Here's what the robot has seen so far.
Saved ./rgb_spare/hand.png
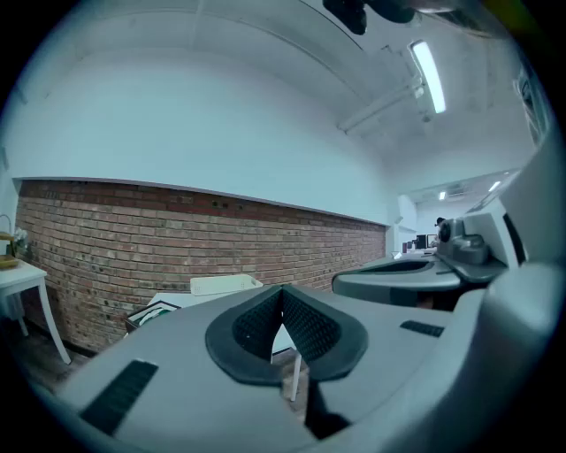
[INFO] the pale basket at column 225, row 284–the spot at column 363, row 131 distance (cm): 307
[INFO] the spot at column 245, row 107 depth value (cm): 88
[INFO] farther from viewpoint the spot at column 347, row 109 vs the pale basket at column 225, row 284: spot at column 347, row 109
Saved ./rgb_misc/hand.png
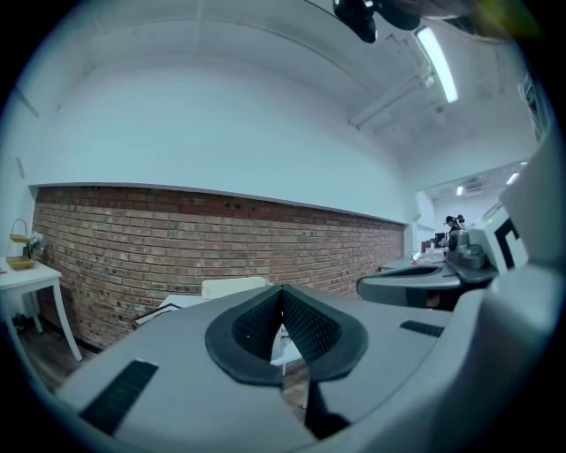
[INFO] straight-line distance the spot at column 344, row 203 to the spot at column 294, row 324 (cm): 127
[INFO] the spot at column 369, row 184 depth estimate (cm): 142
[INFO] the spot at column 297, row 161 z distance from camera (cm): 99
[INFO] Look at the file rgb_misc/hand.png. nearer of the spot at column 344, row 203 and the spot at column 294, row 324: spot at column 294, row 324
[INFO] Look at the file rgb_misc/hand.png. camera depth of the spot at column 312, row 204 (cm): 102
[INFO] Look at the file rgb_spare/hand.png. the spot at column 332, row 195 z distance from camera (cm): 131
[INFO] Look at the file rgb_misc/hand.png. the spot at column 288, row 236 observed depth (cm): 106
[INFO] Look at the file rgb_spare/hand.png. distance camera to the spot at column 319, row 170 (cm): 125
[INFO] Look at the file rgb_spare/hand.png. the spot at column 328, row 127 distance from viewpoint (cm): 144
